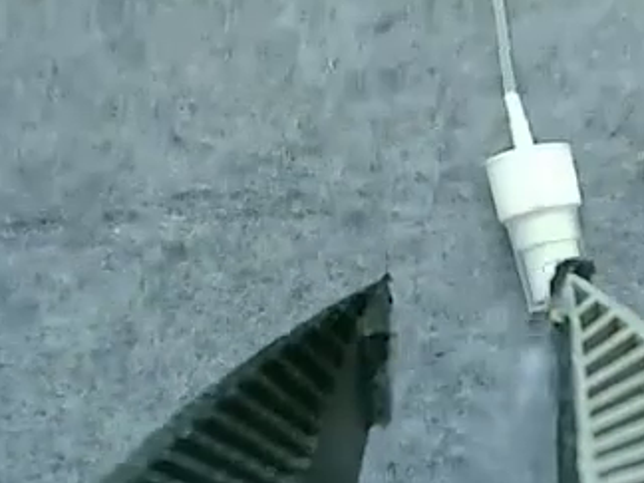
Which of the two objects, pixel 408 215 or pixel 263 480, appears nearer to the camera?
pixel 263 480

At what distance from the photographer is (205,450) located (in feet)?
0.335

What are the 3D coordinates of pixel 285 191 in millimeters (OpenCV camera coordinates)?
(-10, -14, 253)

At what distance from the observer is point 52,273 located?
0.267m

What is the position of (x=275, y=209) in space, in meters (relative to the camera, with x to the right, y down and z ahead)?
(-0.013, -0.009, 0.253)

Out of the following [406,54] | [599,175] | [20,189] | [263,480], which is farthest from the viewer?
[20,189]

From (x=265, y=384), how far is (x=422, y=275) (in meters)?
0.129

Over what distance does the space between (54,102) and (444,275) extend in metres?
0.130

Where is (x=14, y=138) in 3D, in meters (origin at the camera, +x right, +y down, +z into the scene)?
(-0.091, -0.031, 0.279)

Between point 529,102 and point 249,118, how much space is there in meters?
0.080

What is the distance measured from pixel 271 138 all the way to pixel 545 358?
0.098 meters

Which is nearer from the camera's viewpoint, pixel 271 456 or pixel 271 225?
pixel 271 456

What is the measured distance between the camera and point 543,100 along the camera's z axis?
239 mm

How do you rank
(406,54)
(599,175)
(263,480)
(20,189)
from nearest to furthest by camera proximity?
1. (263,480)
2. (599,175)
3. (406,54)
4. (20,189)

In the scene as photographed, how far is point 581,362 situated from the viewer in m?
0.113

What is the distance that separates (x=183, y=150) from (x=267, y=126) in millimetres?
25

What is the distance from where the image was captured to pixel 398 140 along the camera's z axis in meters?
0.248

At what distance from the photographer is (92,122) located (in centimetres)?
27.3

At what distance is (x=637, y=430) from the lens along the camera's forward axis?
99 millimetres

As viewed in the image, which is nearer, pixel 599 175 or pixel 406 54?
pixel 599 175

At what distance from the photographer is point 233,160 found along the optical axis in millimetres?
259

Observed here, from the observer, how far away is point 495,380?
9.00 inches

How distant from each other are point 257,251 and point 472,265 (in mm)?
60
